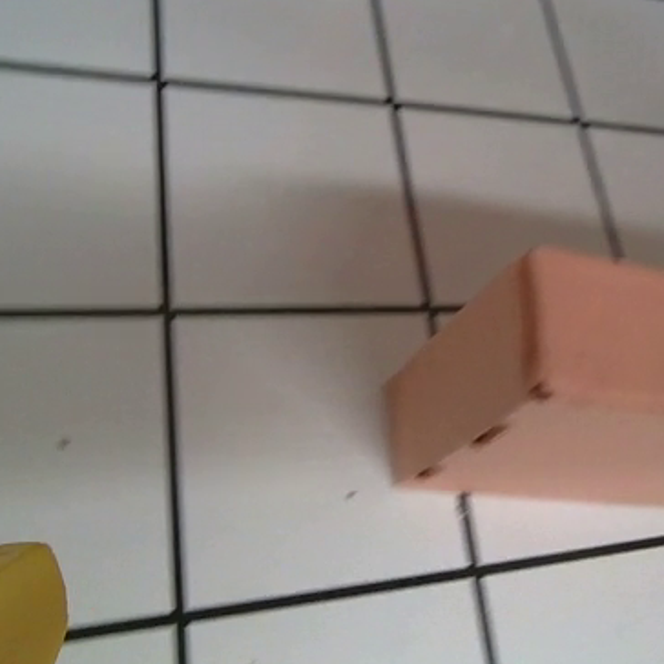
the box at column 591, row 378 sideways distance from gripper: right by 4.2 centimetres
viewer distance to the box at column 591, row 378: 17.4 centimetres
